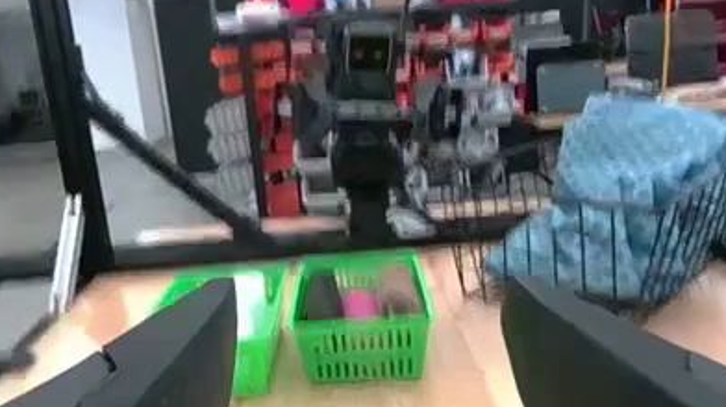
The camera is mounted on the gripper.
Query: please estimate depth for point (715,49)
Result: 3.22m.
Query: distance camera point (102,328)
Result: 0.59m.
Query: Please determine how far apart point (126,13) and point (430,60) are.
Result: 3.21m.
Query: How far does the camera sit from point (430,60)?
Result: 2.20m.
